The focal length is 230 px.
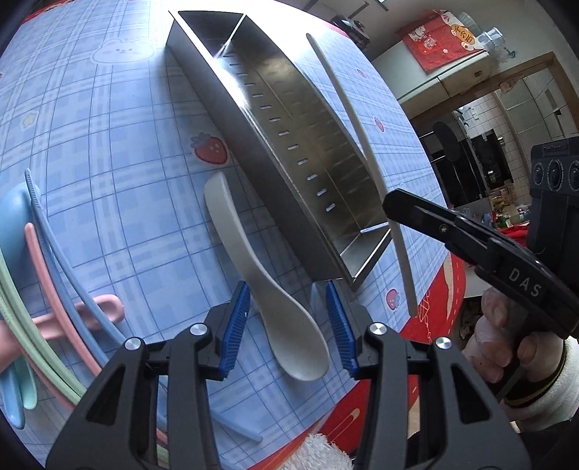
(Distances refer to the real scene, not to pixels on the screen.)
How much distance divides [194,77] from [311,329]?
0.21 metres

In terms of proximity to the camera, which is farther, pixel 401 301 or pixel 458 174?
pixel 458 174

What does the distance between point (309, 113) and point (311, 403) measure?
0.826 feet

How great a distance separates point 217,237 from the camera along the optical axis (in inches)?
5.45

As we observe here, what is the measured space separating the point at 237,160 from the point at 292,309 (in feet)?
0.37

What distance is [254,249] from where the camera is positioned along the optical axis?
0.495ft

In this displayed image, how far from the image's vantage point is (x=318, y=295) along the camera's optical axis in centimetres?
17.2

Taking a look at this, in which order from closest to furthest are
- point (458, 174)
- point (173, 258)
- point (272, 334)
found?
point (173, 258) < point (272, 334) < point (458, 174)

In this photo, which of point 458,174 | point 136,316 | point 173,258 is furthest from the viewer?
point 458,174

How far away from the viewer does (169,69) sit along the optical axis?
5.43 inches

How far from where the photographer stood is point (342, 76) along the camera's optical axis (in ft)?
1.01

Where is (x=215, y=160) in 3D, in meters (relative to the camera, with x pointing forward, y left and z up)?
(0.149, 0.053, 0.053)

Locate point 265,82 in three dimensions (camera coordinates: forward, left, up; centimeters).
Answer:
(19.4, 2.5, 15.8)

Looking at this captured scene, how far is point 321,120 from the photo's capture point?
0.18 m

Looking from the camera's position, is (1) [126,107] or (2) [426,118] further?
(2) [426,118]

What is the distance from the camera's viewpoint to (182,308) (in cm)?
11.5

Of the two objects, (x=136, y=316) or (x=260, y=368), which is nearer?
(x=136, y=316)

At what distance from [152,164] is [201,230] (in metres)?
0.06

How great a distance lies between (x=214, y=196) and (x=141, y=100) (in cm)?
10.3

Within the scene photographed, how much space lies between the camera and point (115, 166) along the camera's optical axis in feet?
0.35

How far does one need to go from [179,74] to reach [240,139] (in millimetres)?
100

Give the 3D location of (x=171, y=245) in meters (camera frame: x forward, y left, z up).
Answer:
(0.120, 0.069, -0.007)

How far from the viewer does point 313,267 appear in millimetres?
158
